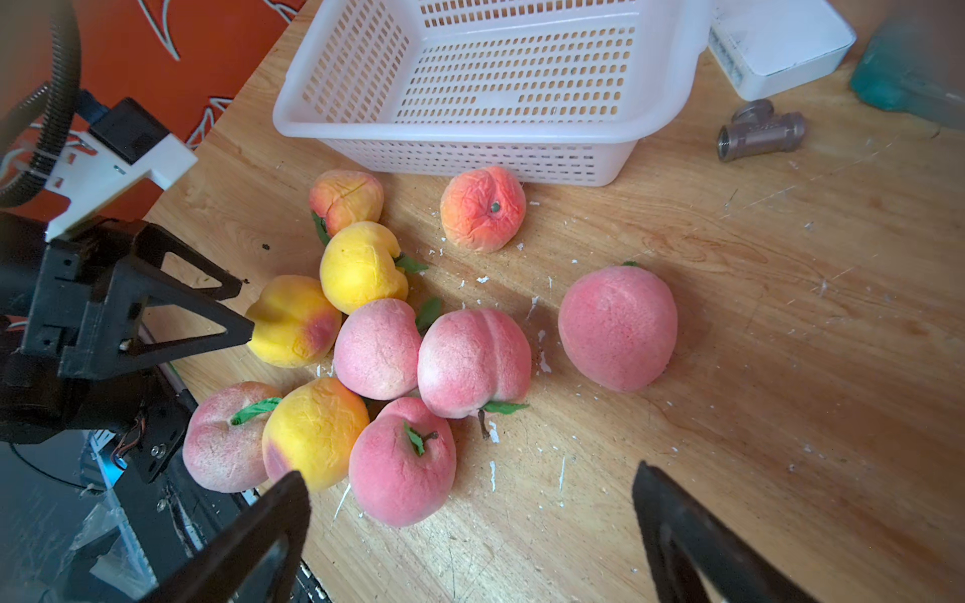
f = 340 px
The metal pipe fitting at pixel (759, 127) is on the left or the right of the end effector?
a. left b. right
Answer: b
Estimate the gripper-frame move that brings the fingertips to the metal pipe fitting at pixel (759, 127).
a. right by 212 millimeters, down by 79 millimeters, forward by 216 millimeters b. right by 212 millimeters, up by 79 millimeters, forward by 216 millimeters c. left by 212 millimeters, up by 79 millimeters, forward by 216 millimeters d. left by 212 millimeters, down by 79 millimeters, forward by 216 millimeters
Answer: b
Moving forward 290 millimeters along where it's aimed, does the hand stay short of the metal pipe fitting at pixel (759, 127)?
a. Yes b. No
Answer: b
